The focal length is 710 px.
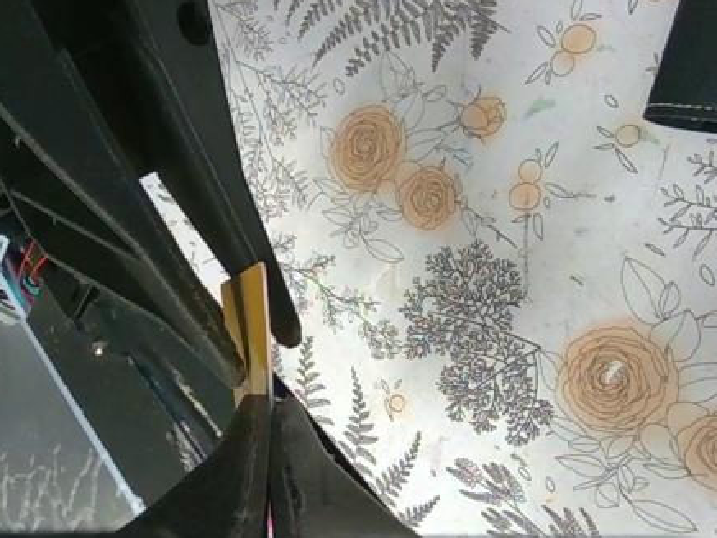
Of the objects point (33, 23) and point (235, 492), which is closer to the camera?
point (235, 492)

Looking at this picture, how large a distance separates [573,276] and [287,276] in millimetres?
138

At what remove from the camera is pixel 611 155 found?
0.274 m

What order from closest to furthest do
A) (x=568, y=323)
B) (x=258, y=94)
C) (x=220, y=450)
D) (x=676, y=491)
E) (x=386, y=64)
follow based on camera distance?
(x=220, y=450) < (x=676, y=491) < (x=568, y=323) < (x=386, y=64) < (x=258, y=94)

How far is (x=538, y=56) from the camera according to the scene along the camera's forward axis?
29.2cm

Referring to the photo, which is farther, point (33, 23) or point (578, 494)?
point (578, 494)

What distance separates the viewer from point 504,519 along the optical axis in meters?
0.284

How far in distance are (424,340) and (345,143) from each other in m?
0.101

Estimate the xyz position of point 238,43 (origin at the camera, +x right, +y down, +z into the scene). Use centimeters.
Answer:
(-6.5, -12.1, 38.4)

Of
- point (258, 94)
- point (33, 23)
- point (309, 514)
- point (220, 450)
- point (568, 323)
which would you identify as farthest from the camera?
point (258, 94)

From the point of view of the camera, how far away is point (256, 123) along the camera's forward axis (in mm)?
373

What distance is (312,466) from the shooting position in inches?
3.81

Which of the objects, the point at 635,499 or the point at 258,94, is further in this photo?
the point at 258,94

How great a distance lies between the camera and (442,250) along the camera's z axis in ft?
1.013

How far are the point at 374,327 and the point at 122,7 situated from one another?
0.197 meters

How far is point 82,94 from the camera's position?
14.8 cm

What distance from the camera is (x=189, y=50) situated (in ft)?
0.525

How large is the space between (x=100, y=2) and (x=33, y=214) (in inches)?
2.41

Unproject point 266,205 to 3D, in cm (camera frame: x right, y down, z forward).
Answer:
(-4.8, -3.2, 36.5)

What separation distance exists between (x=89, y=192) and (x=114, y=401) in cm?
29.5

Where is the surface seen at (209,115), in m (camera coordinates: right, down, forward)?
(-0.035, -0.035, 0.164)

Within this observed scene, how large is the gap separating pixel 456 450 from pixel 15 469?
0.343 m

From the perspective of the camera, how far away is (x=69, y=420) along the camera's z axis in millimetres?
443
